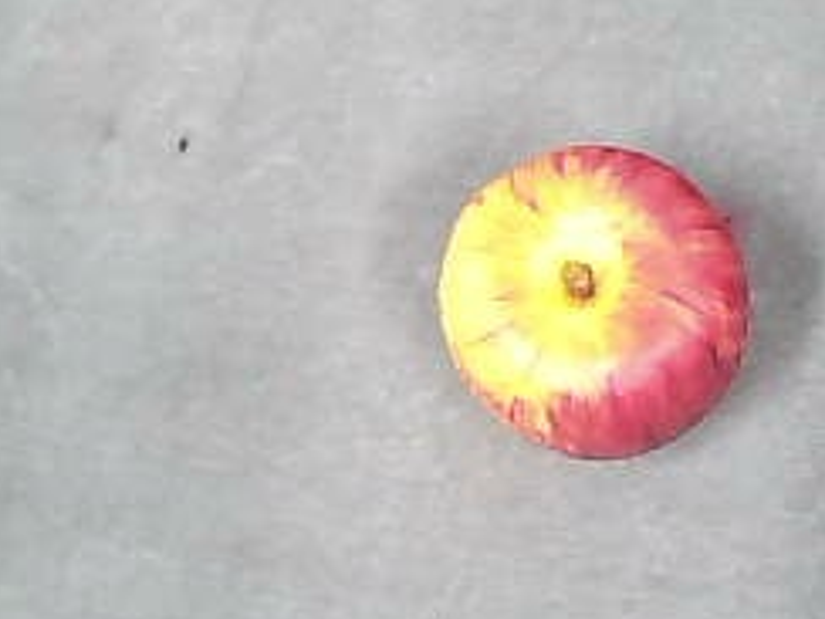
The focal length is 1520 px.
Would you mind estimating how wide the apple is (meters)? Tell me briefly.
roughly 0.069m

